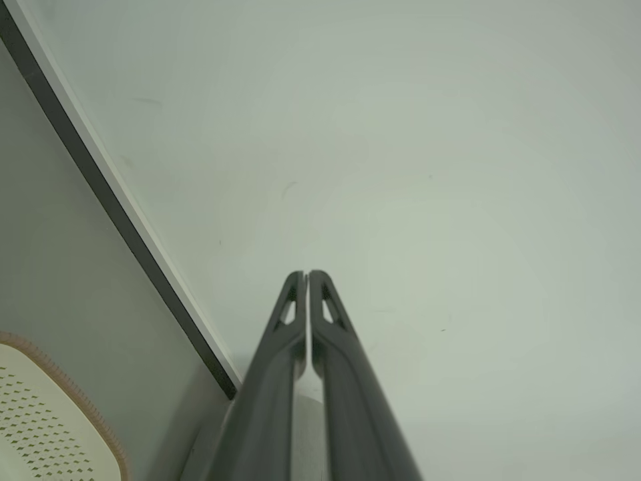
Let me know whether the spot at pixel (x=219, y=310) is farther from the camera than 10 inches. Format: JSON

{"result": true}

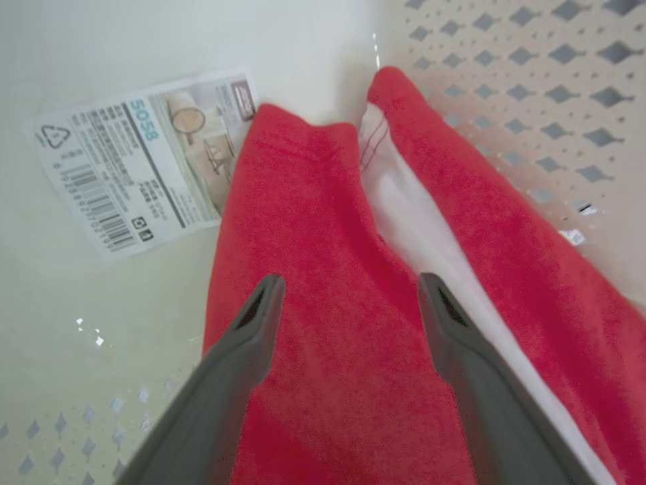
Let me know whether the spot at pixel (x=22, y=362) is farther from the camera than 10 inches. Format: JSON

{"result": false}

